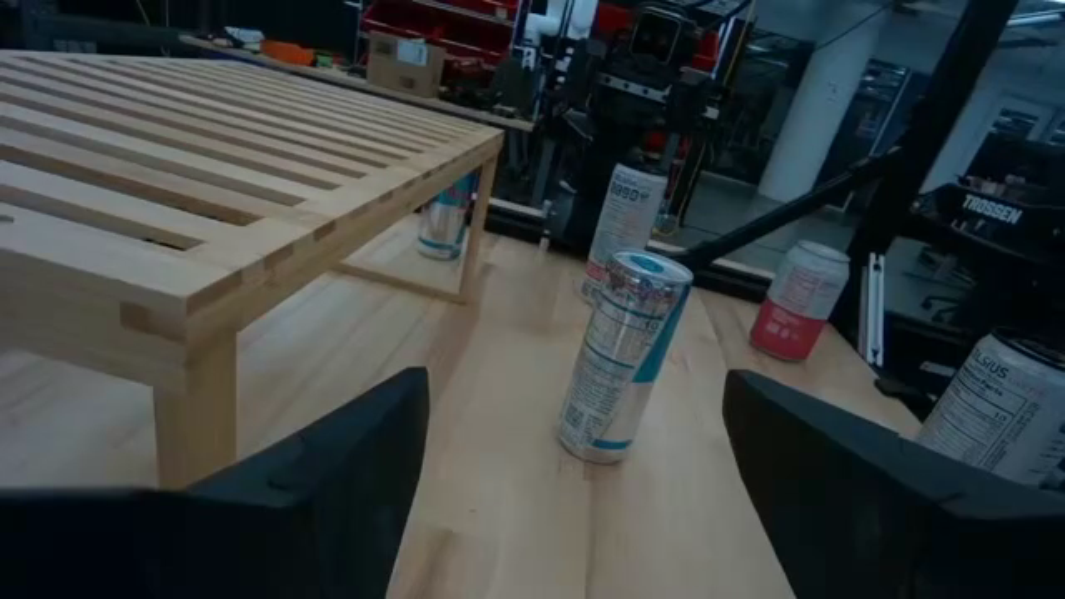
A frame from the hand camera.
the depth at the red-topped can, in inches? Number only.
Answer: 21.6
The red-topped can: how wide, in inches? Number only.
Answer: 2.5
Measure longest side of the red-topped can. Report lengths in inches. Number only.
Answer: 4.9
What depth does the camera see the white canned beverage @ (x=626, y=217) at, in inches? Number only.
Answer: 21.7
